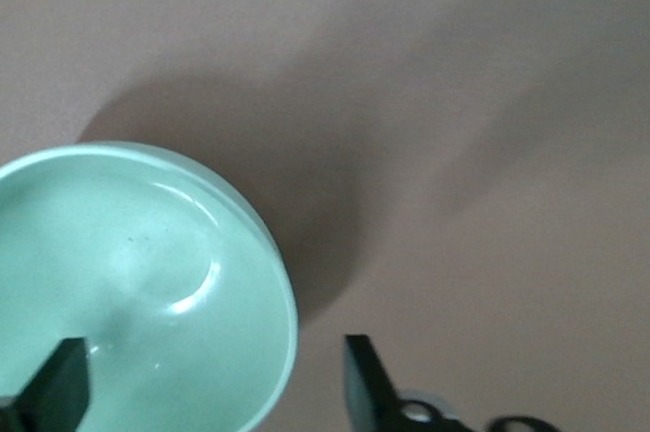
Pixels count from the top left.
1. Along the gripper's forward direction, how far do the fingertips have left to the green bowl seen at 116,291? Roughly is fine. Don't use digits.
six centimetres
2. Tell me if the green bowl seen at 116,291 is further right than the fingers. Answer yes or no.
no
